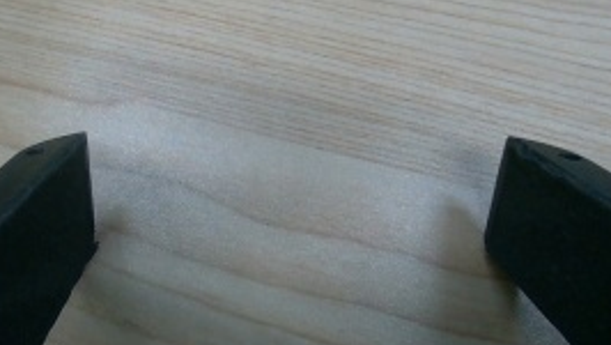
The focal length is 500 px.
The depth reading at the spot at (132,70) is 4.7 in.
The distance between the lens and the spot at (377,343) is 3.9 in.
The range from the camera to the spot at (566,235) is 3.1 in.
